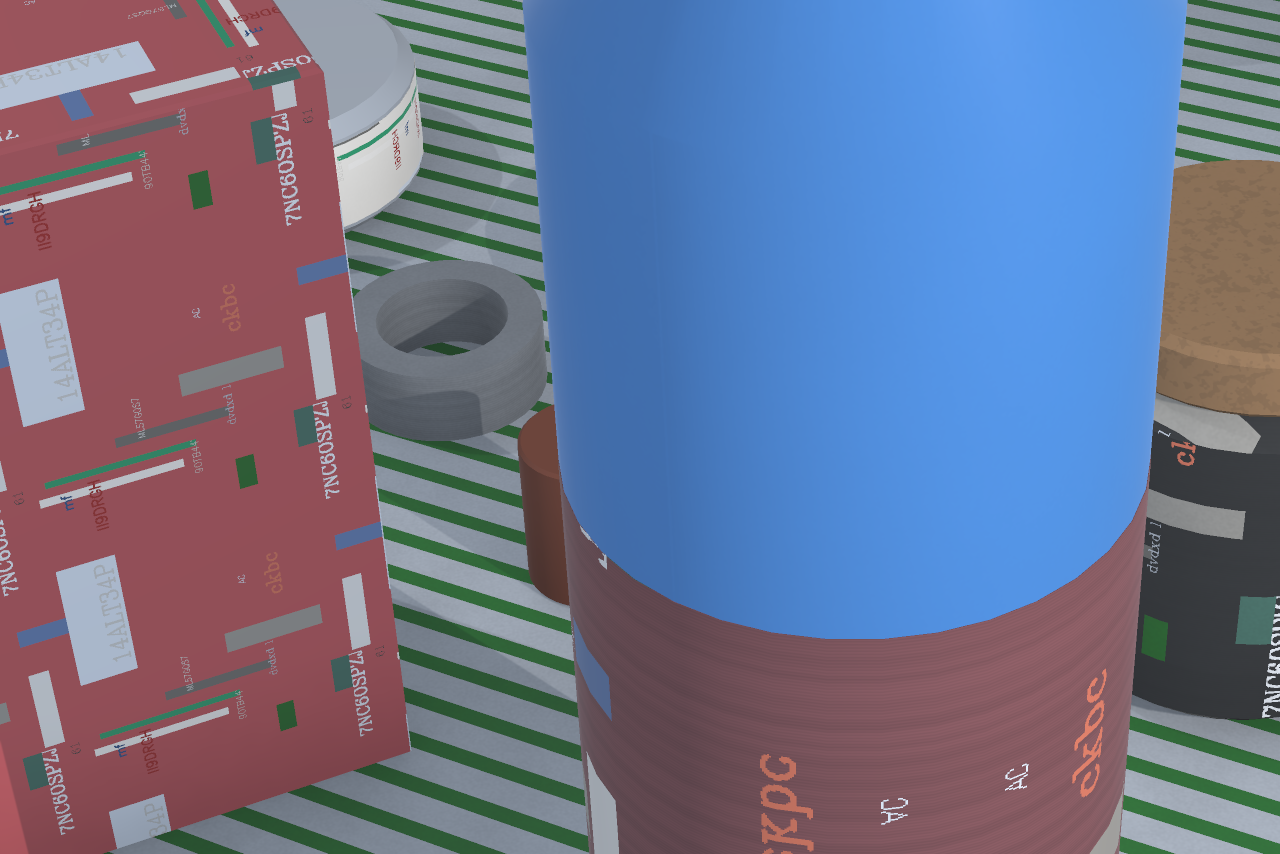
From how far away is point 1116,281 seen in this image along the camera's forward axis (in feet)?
1.247

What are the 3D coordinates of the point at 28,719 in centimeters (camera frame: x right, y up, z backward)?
(-11.8, -5.6, -55.9)

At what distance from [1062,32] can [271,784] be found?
0.298 metres

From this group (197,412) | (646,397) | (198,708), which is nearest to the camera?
(646,397)

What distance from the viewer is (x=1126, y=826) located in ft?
1.906

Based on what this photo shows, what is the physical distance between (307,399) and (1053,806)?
178mm

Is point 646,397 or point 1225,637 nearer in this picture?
point 646,397

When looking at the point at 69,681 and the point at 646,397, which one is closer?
the point at 646,397

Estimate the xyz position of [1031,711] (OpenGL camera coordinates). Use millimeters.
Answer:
(56, -41, -416)

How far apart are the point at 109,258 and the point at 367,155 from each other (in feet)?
0.805

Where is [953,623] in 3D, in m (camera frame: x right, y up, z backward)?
(0.043, -0.027, -0.399)

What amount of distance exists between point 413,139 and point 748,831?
37.6cm

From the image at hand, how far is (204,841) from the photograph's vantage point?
58.9cm

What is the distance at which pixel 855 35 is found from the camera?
349 mm

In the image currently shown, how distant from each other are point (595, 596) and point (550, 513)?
0.201m

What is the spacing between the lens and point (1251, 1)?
836 millimetres

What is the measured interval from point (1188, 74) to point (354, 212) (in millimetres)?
236

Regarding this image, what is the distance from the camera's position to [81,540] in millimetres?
540

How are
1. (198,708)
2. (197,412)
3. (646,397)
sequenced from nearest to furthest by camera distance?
(646,397) < (197,412) < (198,708)

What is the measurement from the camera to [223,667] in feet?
1.877

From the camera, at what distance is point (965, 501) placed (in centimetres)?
38.6

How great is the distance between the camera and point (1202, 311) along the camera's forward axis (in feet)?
1.824
